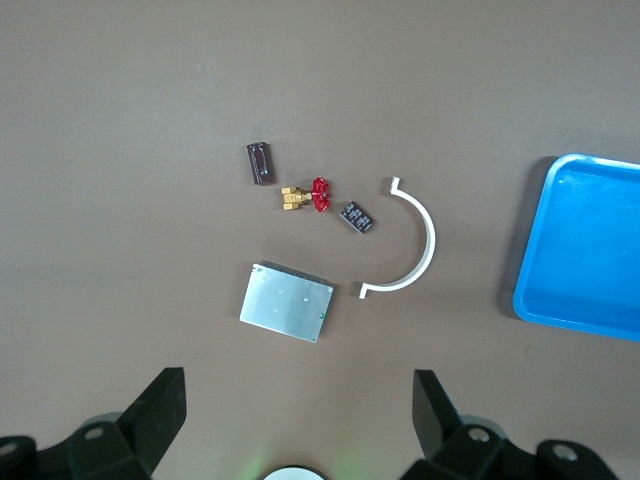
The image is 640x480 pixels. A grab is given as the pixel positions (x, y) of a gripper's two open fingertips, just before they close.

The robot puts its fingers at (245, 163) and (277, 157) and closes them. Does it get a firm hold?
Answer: Yes

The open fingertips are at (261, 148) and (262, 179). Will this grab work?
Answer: No

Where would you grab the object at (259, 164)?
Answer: [[247, 166], [277, 161]]

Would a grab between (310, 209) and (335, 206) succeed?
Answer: Yes

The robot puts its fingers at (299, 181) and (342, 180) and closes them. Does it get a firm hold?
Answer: Yes

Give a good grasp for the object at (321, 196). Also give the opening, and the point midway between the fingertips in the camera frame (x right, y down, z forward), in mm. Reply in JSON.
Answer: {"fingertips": [[307, 194], [334, 193]], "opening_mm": 42, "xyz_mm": [-4, -78, 604]}

